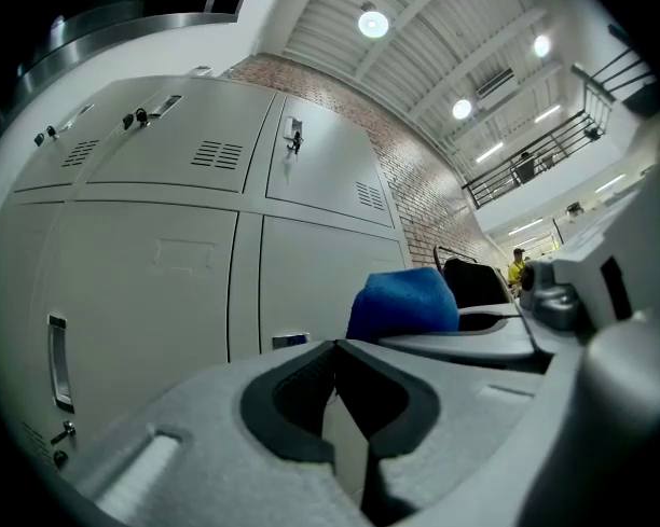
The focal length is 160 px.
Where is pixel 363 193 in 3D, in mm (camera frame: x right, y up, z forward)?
(70, 147, 320)

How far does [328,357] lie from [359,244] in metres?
0.198

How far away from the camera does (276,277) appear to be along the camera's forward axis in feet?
0.598

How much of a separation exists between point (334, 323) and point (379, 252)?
149 millimetres

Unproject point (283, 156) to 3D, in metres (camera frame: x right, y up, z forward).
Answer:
(-0.083, 0.187, 0.250)

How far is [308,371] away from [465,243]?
8.987 feet

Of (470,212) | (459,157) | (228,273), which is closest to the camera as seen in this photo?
(228,273)

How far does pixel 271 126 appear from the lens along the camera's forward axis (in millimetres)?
263

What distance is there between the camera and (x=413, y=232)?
1194 mm

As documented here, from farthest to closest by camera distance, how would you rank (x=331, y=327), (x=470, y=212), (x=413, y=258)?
(x=470, y=212)
(x=413, y=258)
(x=331, y=327)

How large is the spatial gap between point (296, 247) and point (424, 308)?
16.1 centimetres

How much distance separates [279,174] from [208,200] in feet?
0.379

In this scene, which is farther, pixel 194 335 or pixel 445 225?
pixel 445 225

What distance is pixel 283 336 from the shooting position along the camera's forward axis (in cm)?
16.3

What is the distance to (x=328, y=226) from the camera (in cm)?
24.4

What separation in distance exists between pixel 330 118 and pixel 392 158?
4.998ft

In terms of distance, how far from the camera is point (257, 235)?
0.613 feet

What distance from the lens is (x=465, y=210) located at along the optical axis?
2.749 meters

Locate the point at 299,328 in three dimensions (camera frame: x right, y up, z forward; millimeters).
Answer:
(-35, -73, 175)

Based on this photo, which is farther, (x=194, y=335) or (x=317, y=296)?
(x=317, y=296)

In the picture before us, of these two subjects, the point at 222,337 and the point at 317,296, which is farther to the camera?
the point at 317,296

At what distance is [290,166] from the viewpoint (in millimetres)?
250

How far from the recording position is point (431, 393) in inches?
1.78
